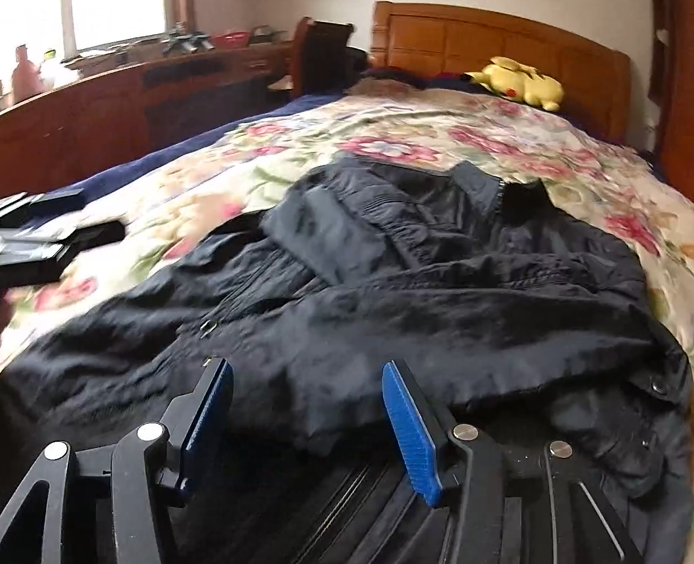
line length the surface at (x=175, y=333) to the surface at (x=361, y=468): 7 in
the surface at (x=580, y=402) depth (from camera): 8 in
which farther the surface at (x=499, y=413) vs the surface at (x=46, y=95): the surface at (x=46, y=95)
